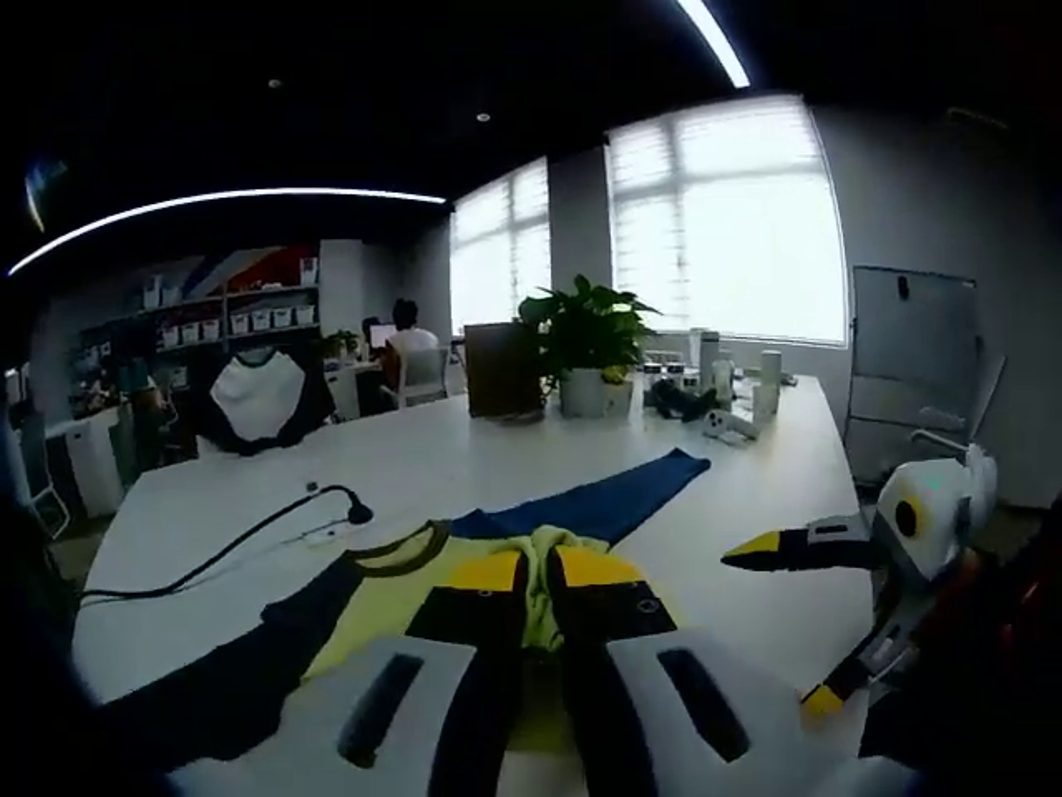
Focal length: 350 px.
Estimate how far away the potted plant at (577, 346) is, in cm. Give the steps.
Actual size ≈ 31.2 cm
Opposite edges: (560, 398), (597, 286)
Size in the image = √((597 − 560)² + (398 − 286)²) = 118 px
Distance from the camera = focal length × actual size ÷ size in the image = 350 × 31.2 ÷ 118 = 92.5 cm
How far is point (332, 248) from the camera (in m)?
4.138
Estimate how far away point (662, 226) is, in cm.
224.4
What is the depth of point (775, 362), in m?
0.820
